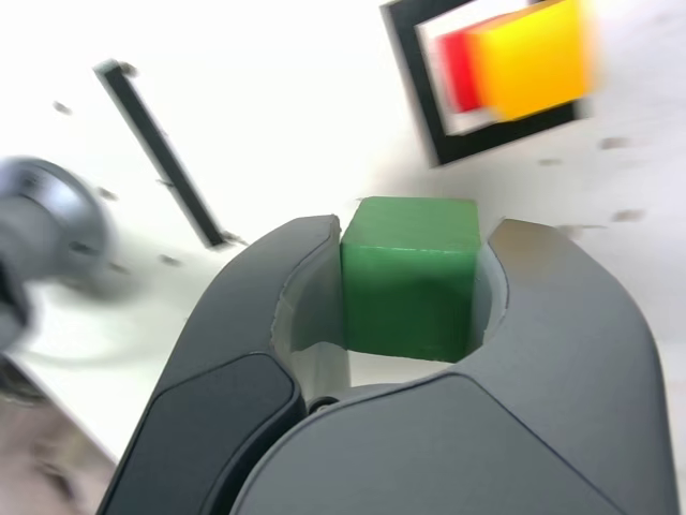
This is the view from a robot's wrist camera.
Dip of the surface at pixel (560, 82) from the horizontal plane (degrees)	3
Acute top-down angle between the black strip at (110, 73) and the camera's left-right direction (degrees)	67
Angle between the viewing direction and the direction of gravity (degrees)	31
